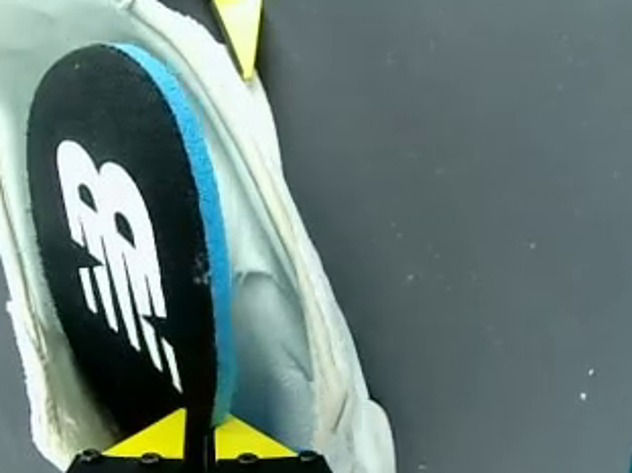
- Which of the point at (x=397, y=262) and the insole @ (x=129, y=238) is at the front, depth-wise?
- The insole @ (x=129, y=238).
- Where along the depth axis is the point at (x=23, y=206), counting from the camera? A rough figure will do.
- Around 4 inches.
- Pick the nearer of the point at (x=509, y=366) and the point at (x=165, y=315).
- The point at (x=165, y=315).
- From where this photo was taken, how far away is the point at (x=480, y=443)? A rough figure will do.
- Around 8 inches.
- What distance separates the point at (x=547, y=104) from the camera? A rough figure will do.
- Around 7 inches.
